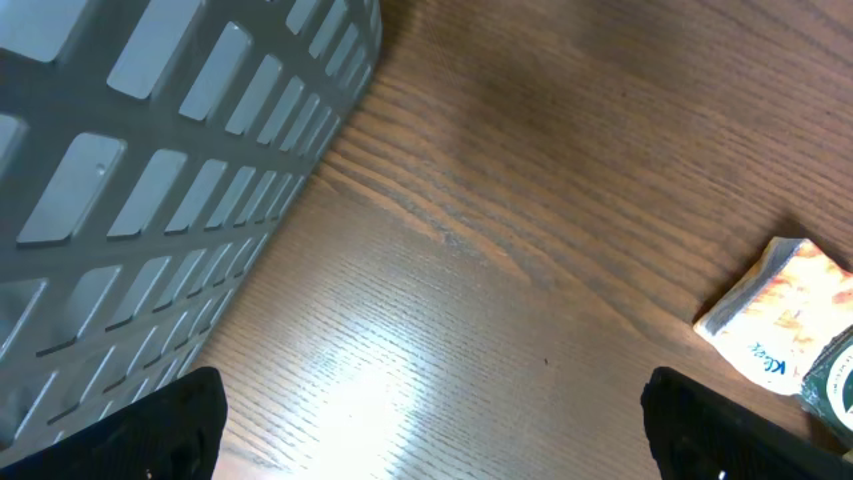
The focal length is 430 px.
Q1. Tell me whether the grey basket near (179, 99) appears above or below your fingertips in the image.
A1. Above.

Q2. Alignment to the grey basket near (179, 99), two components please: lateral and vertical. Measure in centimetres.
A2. Left 5.9 cm, then up 5.7 cm.

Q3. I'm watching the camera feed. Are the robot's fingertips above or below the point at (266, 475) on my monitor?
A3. Above.

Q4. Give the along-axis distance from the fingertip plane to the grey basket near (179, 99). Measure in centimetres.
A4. 3.6 cm.

